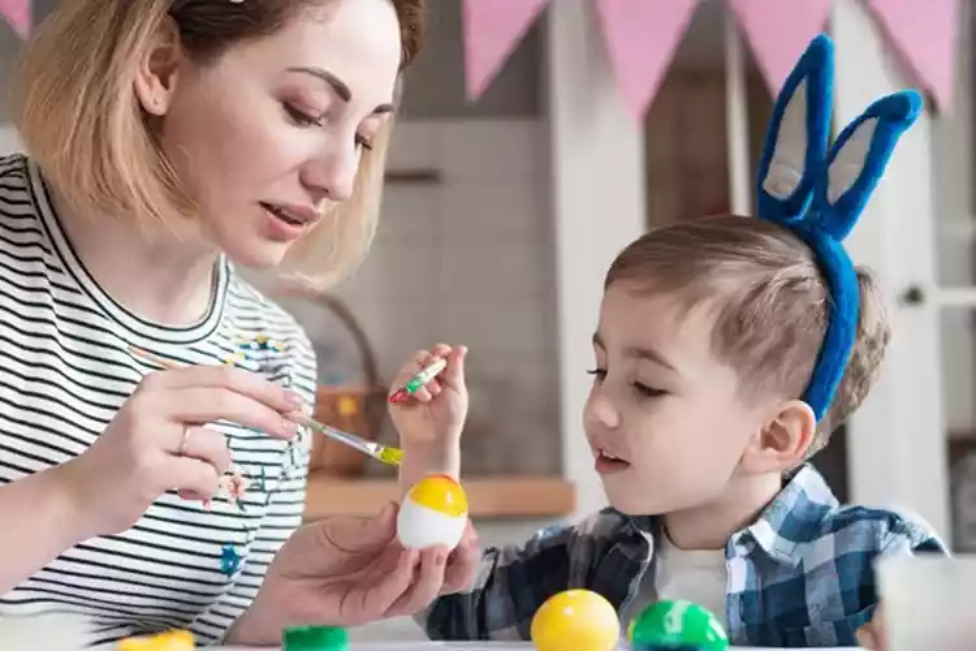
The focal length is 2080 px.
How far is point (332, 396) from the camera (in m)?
2.900
